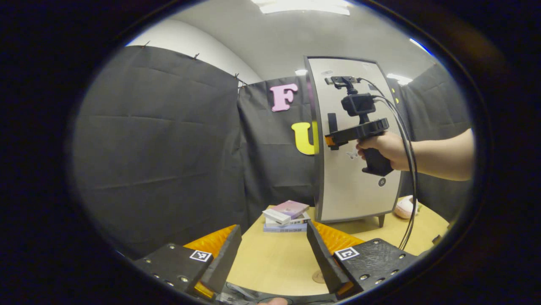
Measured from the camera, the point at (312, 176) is 1.10m away.
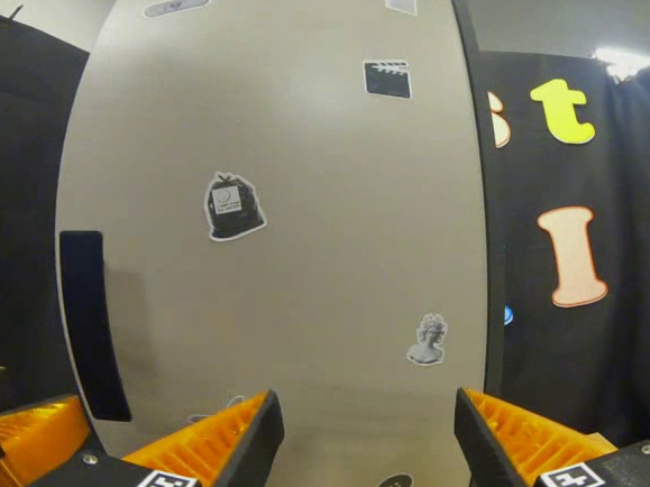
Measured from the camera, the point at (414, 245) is 0.25m away.
